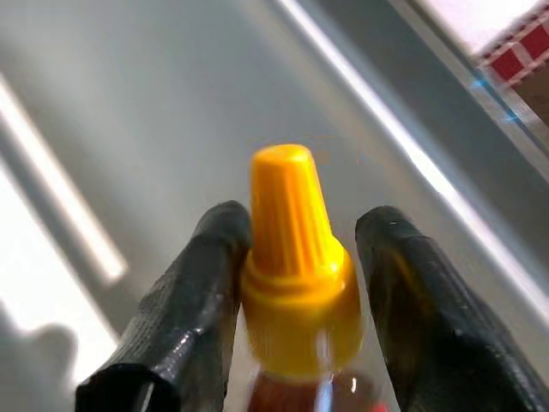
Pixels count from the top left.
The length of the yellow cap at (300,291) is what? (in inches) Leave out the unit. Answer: 2.1
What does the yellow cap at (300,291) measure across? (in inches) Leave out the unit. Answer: 0.9
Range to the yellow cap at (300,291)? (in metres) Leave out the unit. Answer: 0.073
